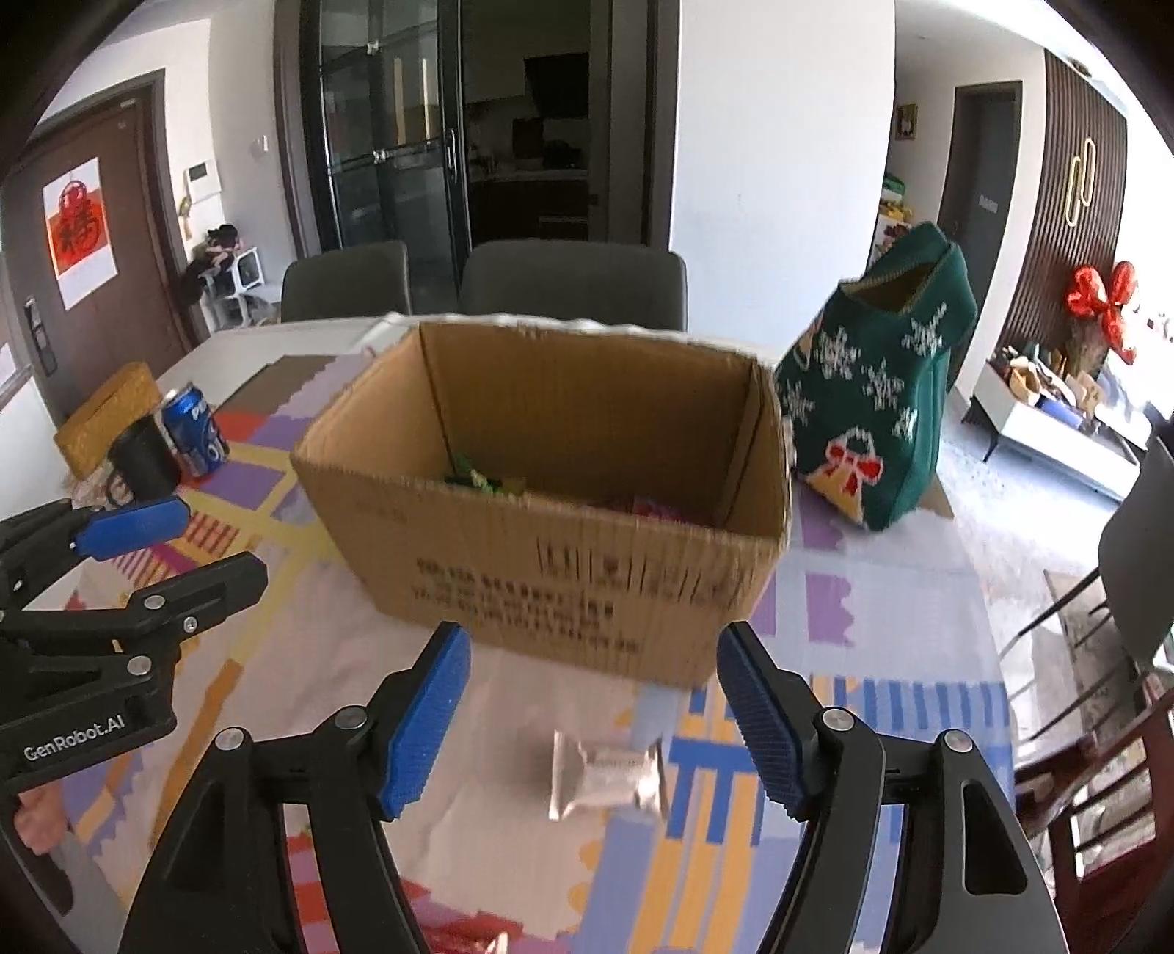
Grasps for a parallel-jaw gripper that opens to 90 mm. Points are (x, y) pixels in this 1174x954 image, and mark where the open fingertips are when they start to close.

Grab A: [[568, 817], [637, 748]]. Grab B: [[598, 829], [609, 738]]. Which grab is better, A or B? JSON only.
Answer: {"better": "B", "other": "too_narrow"}

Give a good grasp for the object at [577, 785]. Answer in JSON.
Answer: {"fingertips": [[536, 776], [677, 779]]}

